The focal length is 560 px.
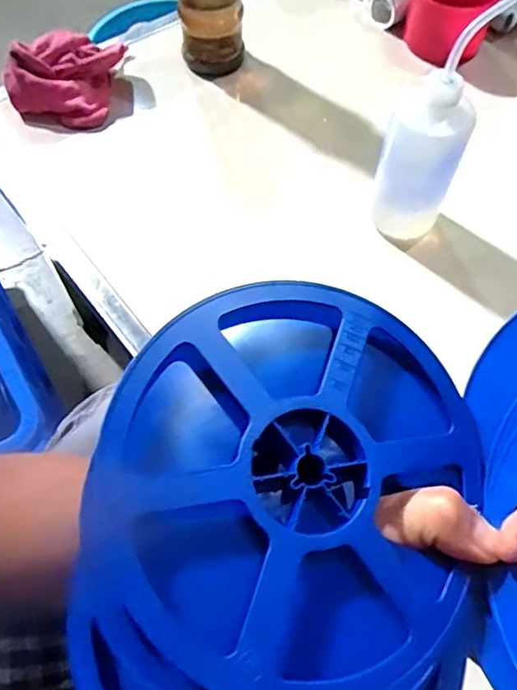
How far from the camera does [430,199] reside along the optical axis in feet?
1.74

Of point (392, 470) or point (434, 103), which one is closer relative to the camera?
point (392, 470)

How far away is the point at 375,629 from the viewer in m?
0.23

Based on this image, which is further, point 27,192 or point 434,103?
point 27,192

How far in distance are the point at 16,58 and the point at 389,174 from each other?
0.47m

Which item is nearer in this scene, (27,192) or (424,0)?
(424,0)

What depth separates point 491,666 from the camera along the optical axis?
240 millimetres

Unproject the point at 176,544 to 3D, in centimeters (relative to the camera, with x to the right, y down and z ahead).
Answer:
(-3.2, 7.8, 22.0)

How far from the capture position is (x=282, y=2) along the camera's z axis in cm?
79.9

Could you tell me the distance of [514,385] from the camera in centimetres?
27.0

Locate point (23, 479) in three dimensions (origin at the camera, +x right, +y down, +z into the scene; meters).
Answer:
(-0.142, 0.082, 0.341)

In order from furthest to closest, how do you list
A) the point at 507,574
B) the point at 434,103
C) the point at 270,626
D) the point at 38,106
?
the point at 38,106 > the point at 434,103 > the point at 507,574 > the point at 270,626

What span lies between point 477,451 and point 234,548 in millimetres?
124

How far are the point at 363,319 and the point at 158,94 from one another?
0.56 metres

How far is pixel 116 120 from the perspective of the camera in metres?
0.66

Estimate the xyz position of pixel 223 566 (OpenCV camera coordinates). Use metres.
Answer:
(-0.014, 0.086, 0.220)

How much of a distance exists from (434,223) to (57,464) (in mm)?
424

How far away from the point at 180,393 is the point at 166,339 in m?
0.02

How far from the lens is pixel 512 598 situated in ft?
0.79

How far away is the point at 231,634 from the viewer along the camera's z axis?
0.21 m

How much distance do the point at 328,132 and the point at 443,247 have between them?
8.80 inches

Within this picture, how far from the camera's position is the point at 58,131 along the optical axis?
669mm

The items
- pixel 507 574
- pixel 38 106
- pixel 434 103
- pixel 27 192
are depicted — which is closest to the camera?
pixel 507 574
